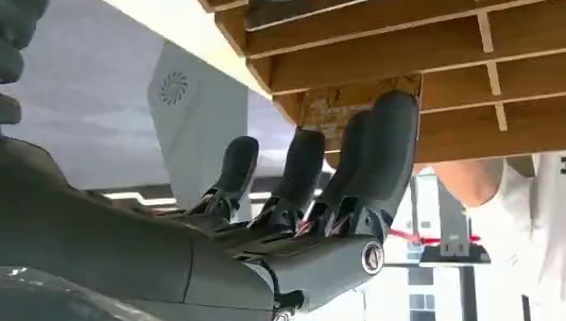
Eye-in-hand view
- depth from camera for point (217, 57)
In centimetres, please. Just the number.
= 45.0
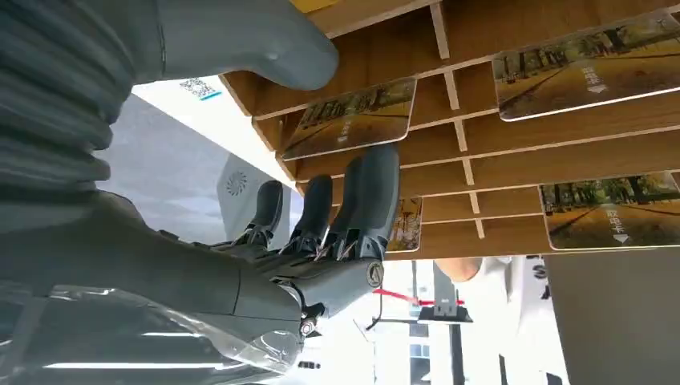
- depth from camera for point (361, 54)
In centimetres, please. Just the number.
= 16.3
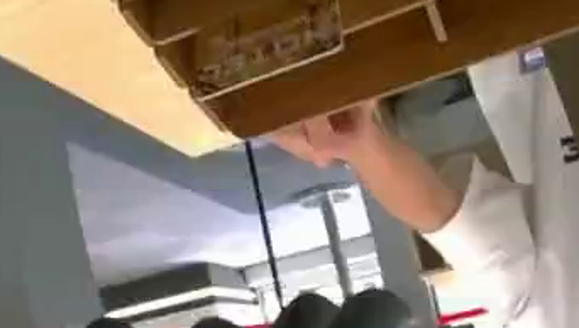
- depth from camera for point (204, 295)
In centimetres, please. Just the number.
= 533.2
